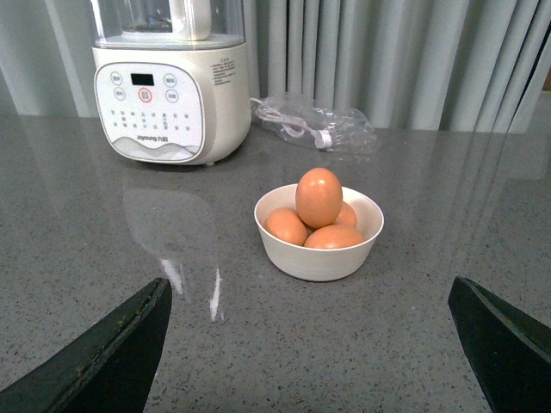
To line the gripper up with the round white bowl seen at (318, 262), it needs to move 2.6 cm right.
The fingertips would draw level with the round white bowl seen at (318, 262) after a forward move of 14.6 cm.
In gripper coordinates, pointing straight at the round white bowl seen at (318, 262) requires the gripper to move down.
